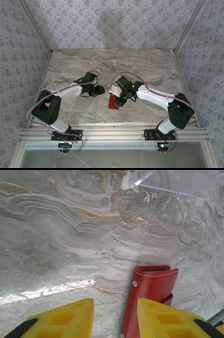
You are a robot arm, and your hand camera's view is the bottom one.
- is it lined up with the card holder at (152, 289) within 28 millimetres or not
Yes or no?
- No
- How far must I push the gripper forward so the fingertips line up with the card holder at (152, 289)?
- 5.3 centimetres
